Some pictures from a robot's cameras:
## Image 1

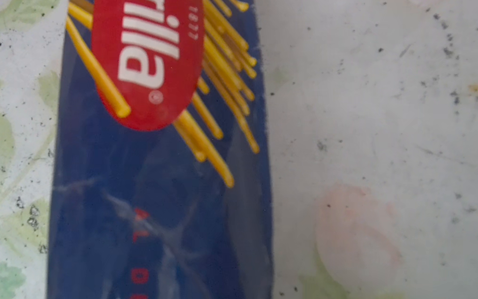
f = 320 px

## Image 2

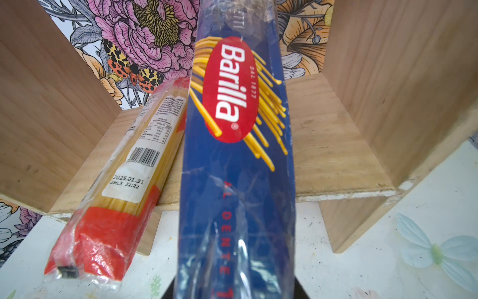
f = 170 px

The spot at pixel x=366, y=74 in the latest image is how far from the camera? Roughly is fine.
The camera is separated from the spot at pixel x=366, y=74 in the latest image by 161 mm.

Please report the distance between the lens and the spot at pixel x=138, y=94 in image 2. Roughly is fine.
The scene depth at the spot at pixel x=138, y=94 in image 2 is 520 mm.

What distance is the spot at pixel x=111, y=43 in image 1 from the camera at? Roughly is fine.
The spot at pixel x=111, y=43 in image 1 is at a depth of 79 mm.

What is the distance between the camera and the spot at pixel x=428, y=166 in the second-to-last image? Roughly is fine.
From where the picture was taken, the spot at pixel x=428, y=166 in the second-to-last image is about 167 mm away.

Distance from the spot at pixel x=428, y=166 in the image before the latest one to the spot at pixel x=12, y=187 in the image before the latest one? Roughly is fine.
Taking depth into account, the spot at pixel x=12, y=187 in the image before the latest one and the spot at pixel x=428, y=166 in the image before the latest one are 206 mm apart.

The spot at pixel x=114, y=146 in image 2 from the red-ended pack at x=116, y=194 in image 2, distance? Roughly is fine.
The 3D distance between the spot at pixel x=114, y=146 in image 2 and the red-ended pack at x=116, y=194 in image 2 comes to 143 mm.

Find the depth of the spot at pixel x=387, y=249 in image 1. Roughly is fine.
The spot at pixel x=387, y=249 in image 1 has a depth from the camera of 155 mm.

